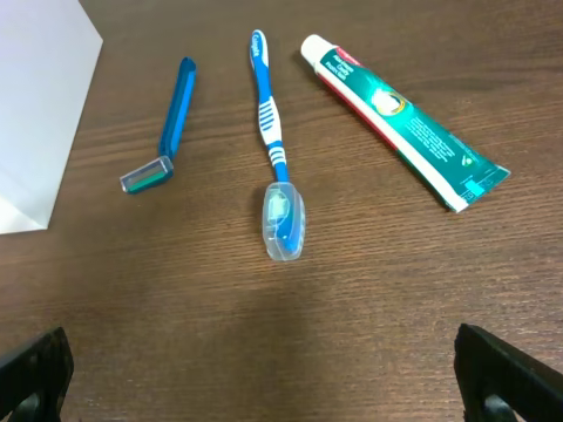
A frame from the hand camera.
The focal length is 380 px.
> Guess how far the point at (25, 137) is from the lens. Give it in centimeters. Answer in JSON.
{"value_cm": 22.3}
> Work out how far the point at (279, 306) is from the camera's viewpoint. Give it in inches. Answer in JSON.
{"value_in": 7.4}
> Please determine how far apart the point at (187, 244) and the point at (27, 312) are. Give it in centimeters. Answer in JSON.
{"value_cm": 9.9}
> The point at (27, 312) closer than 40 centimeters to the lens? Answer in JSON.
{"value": true}
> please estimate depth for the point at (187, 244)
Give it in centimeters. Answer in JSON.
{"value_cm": 21.2}
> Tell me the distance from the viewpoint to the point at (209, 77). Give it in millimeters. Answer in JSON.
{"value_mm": 280}
